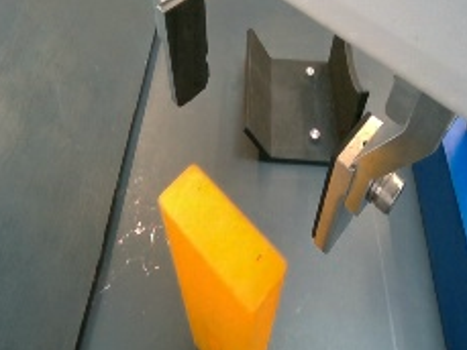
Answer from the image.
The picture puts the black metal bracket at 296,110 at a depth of 35.1 centimeters.
